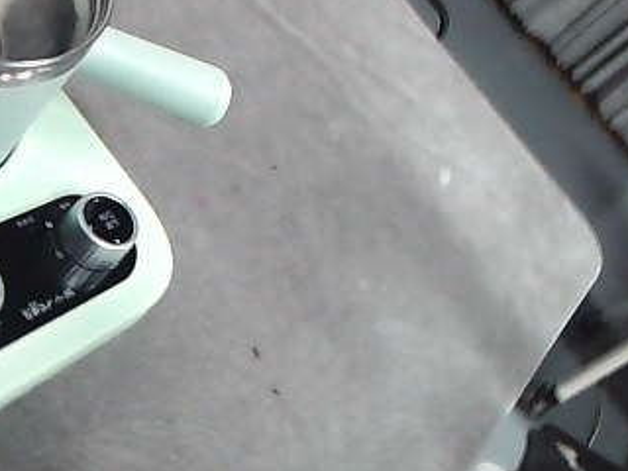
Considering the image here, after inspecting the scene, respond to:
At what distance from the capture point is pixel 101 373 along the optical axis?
0.458 metres

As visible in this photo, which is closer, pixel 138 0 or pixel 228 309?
pixel 228 309

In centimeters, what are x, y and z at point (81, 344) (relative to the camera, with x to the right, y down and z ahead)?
(-10.4, 4.9, 39.1)

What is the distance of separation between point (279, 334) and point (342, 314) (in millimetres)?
65

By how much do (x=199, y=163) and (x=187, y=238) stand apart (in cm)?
6.9

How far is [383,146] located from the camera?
30.38 inches

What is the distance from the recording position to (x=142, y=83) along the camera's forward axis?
1.399 feet

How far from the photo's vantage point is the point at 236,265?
0.569m

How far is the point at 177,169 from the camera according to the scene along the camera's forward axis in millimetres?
583

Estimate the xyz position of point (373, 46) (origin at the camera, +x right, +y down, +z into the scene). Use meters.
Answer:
(0.057, -0.181, 0.859)

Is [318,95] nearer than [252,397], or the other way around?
[252,397]

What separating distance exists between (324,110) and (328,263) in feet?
0.538

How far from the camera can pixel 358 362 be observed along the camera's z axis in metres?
0.593

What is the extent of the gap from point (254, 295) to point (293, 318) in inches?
1.25

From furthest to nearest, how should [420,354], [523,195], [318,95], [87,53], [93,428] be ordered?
1. [523,195]
2. [318,95]
3. [420,354]
4. [93,428]
5. [87,53]

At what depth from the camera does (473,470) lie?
60.9cm

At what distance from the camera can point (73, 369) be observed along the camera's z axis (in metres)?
0.448

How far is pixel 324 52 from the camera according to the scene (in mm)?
794

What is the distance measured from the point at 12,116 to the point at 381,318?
346 millimetres

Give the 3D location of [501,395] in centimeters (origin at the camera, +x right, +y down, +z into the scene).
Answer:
(14.0, 12.0, 67.8)

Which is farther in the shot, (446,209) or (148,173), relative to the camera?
(446,209)

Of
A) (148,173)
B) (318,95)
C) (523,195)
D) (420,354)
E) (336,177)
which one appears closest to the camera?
(148,173)

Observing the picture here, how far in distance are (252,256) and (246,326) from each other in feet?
0.191
